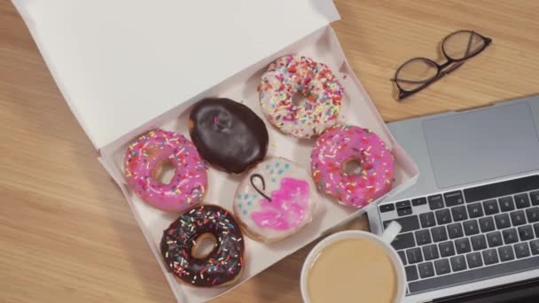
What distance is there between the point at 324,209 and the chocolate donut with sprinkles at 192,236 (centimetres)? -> 15.6
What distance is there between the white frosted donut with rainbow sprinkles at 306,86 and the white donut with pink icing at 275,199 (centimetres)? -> 14.3
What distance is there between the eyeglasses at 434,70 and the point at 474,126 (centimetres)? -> 8.2
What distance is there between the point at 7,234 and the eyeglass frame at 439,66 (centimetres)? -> 54.6
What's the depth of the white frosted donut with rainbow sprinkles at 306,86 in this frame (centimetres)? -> 93.4
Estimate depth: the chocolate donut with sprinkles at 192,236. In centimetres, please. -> 89.3
